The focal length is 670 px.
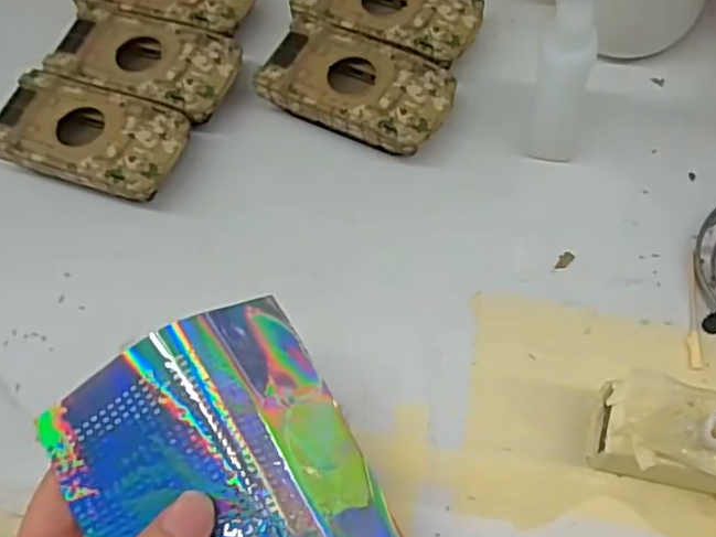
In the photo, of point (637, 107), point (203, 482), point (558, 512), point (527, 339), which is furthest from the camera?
point (637, 107)

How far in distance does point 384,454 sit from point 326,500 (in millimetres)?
63

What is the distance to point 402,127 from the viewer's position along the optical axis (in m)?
0.333

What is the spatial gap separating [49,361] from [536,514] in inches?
9.14

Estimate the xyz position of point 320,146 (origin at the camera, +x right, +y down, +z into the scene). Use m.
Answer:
(-0.018, -0.062, 0.357)

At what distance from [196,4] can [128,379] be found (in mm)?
231

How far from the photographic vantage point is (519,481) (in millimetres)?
269

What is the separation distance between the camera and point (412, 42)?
355 mm

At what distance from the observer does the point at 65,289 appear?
34.7cm

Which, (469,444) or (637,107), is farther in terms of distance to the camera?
(637,107)

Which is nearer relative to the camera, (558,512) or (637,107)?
(558,512)

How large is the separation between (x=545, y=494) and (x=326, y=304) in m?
0.132

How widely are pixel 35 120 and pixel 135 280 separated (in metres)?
0.096

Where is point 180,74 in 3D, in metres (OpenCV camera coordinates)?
(-0.089, -0.098, 0.366)

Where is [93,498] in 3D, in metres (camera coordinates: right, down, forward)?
(-0.091, 0.081, 0.241)

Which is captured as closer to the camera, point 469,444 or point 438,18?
point 469,444

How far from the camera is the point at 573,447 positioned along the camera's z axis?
0.271 meters

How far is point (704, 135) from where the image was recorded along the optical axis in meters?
0.331

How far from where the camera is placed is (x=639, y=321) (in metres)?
0.294

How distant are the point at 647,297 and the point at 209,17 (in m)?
0.271

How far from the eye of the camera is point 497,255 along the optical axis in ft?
1.043

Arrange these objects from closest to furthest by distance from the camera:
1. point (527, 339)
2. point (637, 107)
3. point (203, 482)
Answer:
point (203, 482) → point (527, 339) → point (637, 107)

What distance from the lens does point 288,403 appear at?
0.242m
